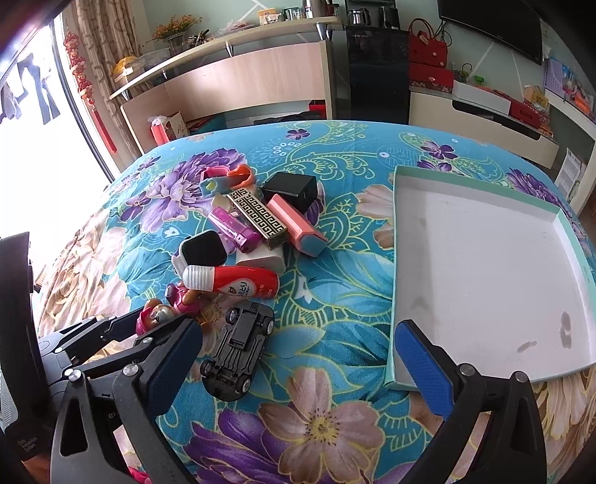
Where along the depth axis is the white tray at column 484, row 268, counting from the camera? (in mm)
Its depth is about 164 millimeters.

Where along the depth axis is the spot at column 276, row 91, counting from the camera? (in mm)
Its depth is about 1167 millimeters.

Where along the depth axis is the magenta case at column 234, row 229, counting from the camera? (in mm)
Its depth is about 193 millimeters.

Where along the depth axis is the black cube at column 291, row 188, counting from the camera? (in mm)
Its depth is about 238 millimeters.

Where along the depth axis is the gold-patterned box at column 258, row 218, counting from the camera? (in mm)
Its depth is about 192 millimeters.

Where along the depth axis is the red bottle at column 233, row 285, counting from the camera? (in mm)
Its depth is about 168 millimeters.

